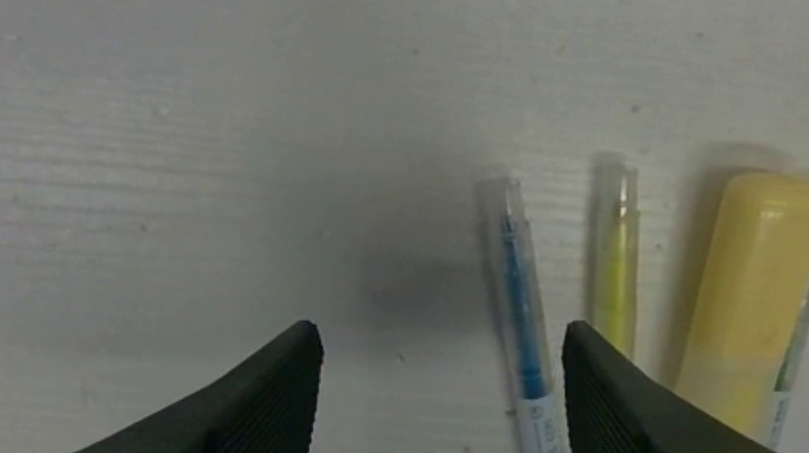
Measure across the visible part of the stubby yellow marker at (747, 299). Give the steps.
Real size ≈ 2.5 cm
Endpoints: (697, 286), (801, 314)
Size in pixels = sqrt((801 - 697)^2 + (314 - 286)^2) = 108 px
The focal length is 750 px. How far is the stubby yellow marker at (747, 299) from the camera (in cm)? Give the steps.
Distance from the camera = focal length * real size / size in pixels = 750 * 2.5 / 108 = 17.4 cm
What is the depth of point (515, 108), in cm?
16.0
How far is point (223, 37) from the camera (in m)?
0.147
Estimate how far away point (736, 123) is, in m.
0.168
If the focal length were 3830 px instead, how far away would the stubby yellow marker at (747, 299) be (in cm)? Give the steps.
Distance from the camera = focal length * real size / size in pixels = 3830 * 2.5 / 108 = 88.7 cm
